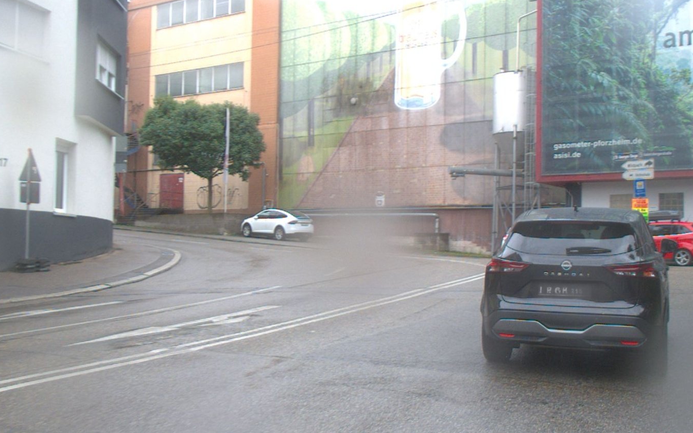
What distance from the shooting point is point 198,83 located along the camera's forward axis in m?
60.5

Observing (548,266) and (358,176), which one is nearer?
(548,266)

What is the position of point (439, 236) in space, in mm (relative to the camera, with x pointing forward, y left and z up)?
(47468, -5299, -1059)

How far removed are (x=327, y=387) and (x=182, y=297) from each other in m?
8.79

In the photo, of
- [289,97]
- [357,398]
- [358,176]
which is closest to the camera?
[357,398]

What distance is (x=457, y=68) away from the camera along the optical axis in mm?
48868

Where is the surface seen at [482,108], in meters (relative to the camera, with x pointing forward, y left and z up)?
(47.80, -7.75, 5.89)

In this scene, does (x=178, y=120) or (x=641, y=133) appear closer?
(x=641, y=133)

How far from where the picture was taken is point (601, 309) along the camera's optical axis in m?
7.44

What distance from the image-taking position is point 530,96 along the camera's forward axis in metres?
43.1

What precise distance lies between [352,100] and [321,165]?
4618 millimetres

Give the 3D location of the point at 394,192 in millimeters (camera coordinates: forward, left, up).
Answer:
(51012, -2918, 1418)

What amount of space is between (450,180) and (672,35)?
1742cm

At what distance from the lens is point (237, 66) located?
58.3 metres

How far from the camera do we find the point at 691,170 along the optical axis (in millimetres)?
33225

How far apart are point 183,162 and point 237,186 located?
766 cm

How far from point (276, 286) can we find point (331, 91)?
122 ft

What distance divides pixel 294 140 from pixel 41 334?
44.8 meters

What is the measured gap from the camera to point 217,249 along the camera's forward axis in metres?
32.3

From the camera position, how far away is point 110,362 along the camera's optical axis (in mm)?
8570

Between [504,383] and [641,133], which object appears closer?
[504,383]

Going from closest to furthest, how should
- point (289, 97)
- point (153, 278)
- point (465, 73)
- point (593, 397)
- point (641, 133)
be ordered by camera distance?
point (593, 397) → point (153, 278) → point (641, 133) → point (465, 73) → point (289, 97)

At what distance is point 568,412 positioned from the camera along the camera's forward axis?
7662mm
